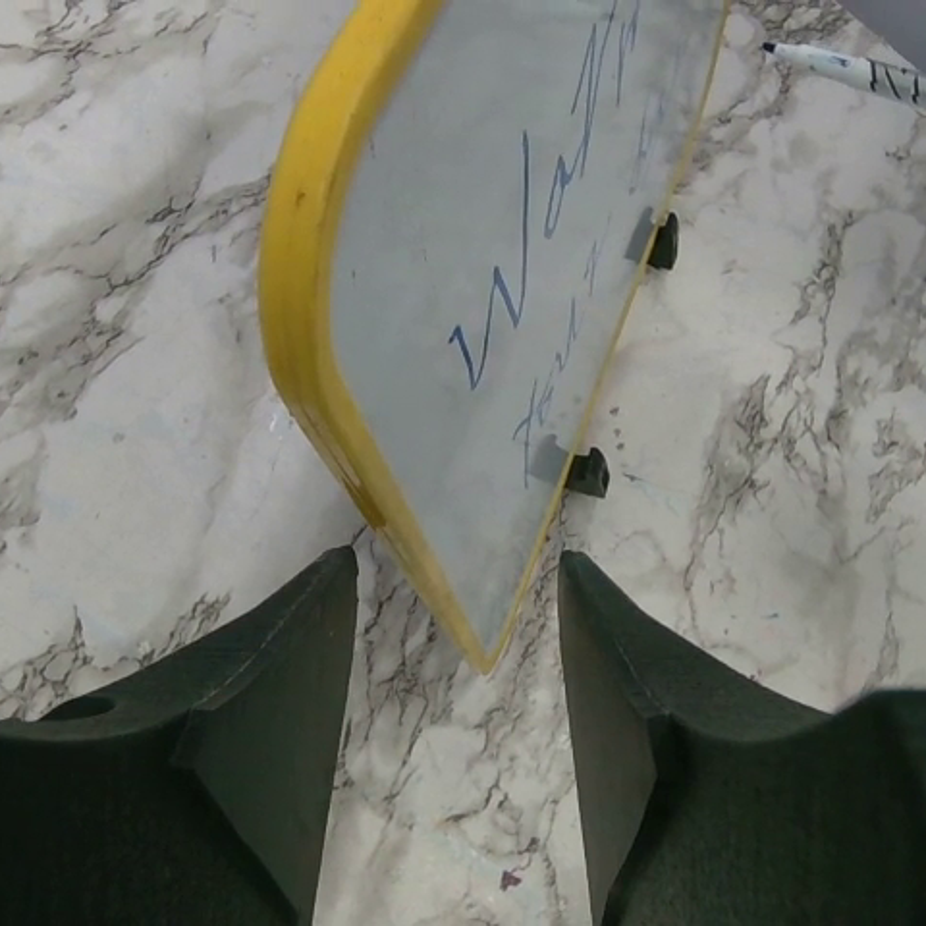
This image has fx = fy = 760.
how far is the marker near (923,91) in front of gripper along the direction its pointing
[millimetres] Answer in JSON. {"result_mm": 182}
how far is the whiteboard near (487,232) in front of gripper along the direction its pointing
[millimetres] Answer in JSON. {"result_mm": 36}
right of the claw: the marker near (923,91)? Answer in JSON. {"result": true}
